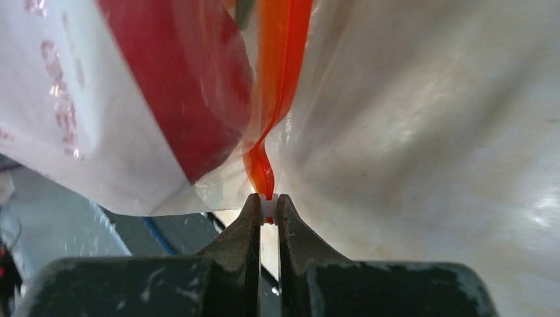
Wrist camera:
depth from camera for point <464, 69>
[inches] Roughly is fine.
Approximately 4 inches

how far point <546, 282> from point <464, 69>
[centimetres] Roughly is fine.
Approximately 8 centimetres

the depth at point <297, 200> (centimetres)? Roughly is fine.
Approximately 16 centimetres

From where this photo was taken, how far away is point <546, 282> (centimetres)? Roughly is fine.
Approximately 10 centimetres

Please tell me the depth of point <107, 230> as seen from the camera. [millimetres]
Approximately 312 millimetres

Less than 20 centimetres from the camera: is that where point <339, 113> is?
Yes

